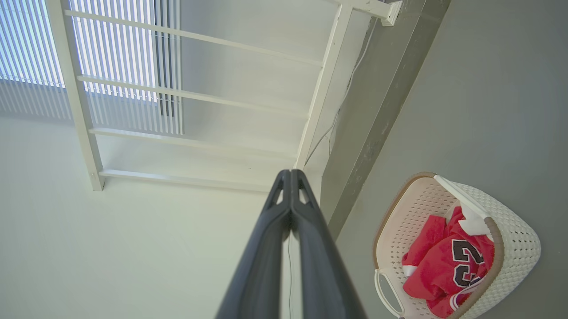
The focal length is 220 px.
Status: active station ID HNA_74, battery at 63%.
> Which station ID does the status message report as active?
The active station ID is HNA_74.
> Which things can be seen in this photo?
Gripper, basket, red clothing, white metal frame, vertical blinds, wall and floor
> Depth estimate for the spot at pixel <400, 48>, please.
About 65.6 cm
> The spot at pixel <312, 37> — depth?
About 93.8 cm
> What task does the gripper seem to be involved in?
It seems to be handling laundry, either putting clothing into a basket or taking it out.
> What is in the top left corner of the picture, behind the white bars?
A window with vertical blinds
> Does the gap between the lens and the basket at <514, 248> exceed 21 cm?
Yep
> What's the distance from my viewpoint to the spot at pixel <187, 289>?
About 94.8 cm
